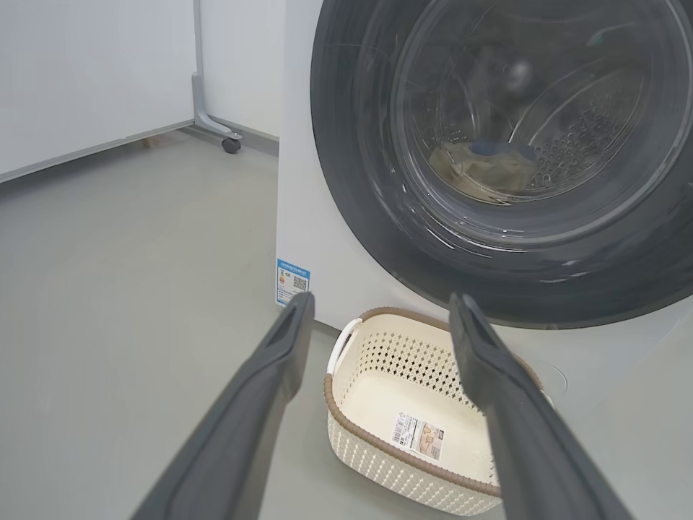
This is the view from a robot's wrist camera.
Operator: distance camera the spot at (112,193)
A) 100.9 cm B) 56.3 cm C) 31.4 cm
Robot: A
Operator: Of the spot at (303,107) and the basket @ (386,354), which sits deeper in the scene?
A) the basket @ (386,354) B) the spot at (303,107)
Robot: A
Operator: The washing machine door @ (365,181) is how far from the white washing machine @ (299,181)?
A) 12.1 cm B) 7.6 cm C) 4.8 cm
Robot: A
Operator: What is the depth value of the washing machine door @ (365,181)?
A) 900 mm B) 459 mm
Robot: B
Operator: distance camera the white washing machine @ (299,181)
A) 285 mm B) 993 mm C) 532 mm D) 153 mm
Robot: C
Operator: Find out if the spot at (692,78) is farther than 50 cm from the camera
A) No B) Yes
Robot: A
